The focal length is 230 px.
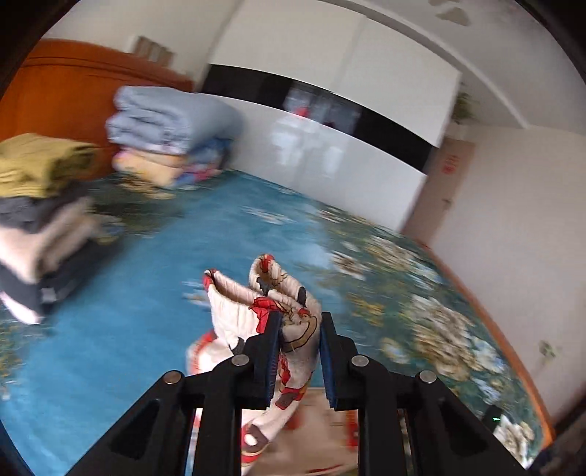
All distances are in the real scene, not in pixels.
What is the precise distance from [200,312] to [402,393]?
1.267 feet

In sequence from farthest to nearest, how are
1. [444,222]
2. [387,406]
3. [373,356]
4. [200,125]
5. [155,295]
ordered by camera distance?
[444,222] > [200,125] > [373,356] > [155,295] > [387,406]

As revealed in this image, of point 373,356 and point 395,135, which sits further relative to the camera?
point 395,135

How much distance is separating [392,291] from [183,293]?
0.636 m

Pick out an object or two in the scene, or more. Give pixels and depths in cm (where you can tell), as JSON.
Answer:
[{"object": "white cartoon-print garment", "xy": [269, 308]}, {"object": "blue floral bed", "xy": [154, 256], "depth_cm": 45.2}]

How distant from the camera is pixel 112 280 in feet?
1.111

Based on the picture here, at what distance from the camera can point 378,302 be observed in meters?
0.631

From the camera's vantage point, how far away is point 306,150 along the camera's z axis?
5.316 ft

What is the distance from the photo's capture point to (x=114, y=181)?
0.683 meters

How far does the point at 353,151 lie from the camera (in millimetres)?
1623

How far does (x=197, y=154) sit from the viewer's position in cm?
89.0

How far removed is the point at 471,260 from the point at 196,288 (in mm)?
2746

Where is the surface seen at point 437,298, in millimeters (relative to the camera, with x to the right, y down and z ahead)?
(589, 173, 793)

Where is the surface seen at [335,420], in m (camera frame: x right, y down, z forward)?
(0.055, 0.224, 0.248)

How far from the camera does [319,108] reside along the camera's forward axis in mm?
1466

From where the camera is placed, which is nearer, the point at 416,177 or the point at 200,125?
the point at 200,125

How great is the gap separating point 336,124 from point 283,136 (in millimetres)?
428

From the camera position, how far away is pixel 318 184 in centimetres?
174.8
